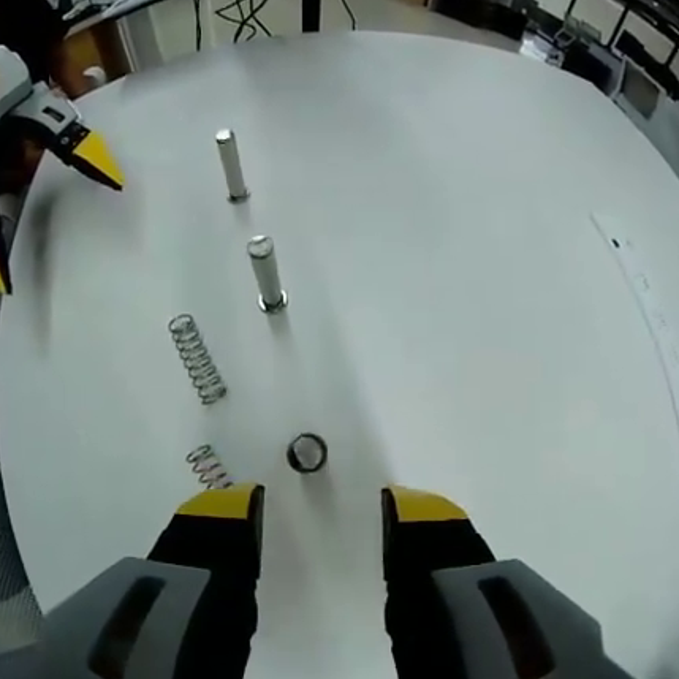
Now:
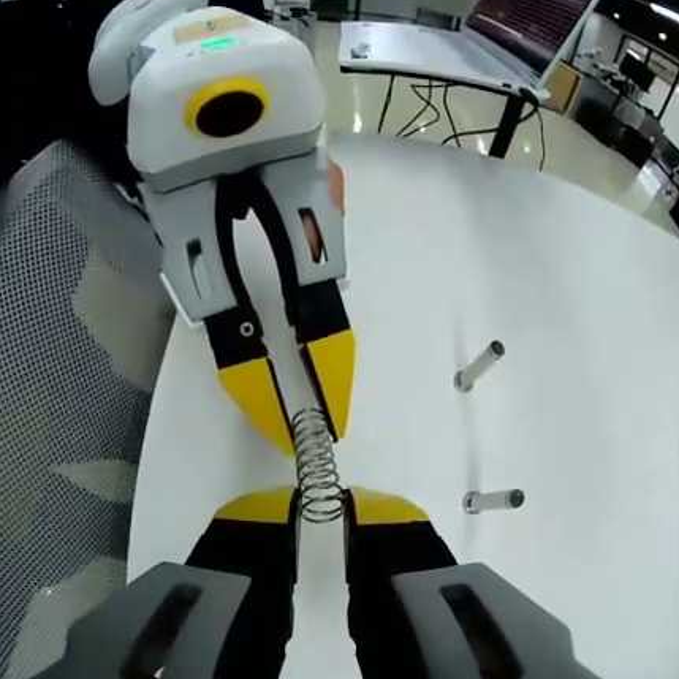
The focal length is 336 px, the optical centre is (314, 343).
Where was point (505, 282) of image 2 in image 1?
[296, 114]
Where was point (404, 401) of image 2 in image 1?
[187, 237]
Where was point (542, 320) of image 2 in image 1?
[344, 129]
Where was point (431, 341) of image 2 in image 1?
[211, 181]
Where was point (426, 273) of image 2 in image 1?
[207, 136]
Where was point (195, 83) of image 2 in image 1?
moved
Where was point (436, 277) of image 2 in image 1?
[217, 135]
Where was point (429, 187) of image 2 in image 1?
[219, 77]
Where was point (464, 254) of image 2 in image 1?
[249, 109]
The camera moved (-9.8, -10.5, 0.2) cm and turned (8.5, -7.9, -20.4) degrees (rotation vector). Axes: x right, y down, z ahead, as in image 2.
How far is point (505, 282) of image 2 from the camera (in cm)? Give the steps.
Same point in image 1: (296, 114)
Lens distortion: too large to triangulate
Depth by eye: about 29.1 cm
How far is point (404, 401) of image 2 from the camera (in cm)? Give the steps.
Same point in image 1: (187, 237)
Lens distortion: too large to triangulate
Depth by eye: about 23.5 cm
